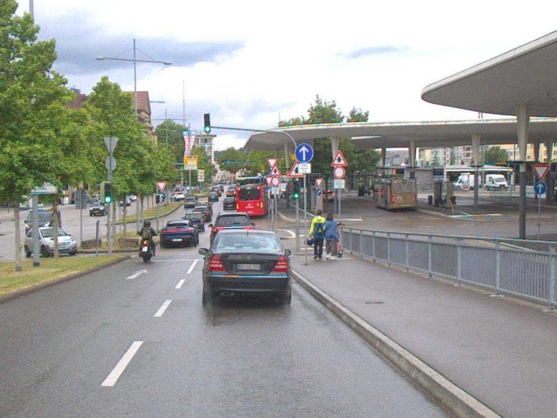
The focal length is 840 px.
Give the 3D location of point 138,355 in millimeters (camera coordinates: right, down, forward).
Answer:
(-1619, 1614, 9649)

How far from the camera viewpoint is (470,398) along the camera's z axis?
6.86 meters

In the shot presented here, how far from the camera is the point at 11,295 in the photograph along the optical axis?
1646 centimetres

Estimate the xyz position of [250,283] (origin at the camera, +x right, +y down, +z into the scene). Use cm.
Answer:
(-49, 125, 1475)

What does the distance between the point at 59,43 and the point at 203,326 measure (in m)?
14.3

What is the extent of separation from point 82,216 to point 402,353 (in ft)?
125

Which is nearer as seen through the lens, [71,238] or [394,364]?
[394,364]

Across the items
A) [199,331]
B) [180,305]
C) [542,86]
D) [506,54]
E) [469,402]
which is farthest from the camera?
[542,86]

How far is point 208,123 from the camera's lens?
37.7 meters

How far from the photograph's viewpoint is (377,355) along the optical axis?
10.1m

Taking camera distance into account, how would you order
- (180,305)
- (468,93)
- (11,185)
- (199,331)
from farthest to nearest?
(468,93), (11,185), (180,305), (199,331)

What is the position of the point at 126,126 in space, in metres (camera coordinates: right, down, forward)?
(-7.95, -4.13, 43.84)

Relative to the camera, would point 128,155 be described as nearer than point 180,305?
No

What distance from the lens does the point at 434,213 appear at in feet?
255

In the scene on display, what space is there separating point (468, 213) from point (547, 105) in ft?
103

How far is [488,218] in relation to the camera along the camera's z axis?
66.0 metres

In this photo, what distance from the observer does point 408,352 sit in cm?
922

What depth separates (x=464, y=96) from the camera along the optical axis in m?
41.2

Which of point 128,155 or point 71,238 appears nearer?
point 71,238

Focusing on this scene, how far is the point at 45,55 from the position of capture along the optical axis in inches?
968

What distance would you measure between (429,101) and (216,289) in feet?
112

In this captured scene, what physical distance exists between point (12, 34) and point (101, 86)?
708 inches

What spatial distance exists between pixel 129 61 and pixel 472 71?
32827 millimetres
